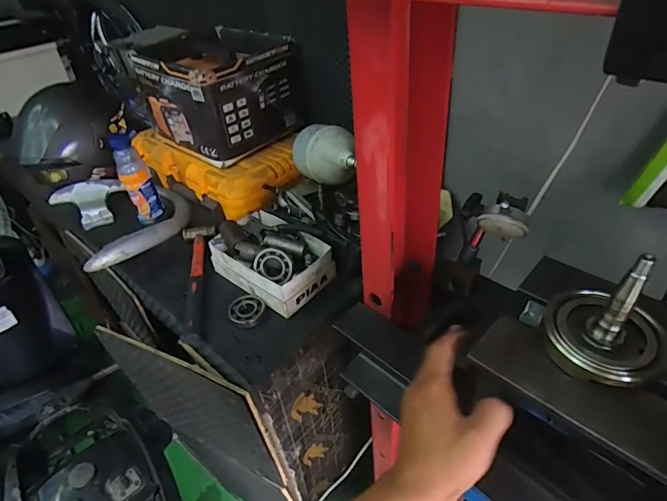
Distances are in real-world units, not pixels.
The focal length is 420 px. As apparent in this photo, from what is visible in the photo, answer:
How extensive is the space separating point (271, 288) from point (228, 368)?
0.15m

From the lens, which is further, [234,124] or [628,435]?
[234,124]

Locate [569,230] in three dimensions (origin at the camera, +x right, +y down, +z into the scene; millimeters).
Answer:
(418, -35, 748)

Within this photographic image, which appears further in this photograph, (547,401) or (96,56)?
(96,56)

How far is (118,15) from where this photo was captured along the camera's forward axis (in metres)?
1.31

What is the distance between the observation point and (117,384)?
157.4 cm

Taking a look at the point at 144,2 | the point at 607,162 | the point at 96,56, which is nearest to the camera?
the point at 607,162

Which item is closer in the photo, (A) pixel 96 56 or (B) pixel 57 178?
(B) pixel 57 178

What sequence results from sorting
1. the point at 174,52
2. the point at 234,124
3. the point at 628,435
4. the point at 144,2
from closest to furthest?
the point at 628,435 → the point at 234,124 → the point at 174,52 → the point at 144,2

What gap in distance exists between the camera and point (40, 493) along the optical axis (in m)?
0.94

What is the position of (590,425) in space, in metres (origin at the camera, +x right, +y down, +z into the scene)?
(0.206, 0.140, 0.338)

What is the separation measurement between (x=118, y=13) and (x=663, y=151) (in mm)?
1470

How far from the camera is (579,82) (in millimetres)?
619

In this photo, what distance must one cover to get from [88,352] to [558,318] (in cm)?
167.0

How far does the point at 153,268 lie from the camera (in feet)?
2.87

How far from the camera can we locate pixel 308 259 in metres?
0.75

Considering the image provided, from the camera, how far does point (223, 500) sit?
4.534 feet

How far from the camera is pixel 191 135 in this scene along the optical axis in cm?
94.9

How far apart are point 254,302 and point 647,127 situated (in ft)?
2.21

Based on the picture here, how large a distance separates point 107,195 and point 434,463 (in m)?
1.03

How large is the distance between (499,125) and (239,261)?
0.52 m

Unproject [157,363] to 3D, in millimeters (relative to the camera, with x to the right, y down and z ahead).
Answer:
(-335, 215, 802)

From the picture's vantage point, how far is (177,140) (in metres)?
0.99
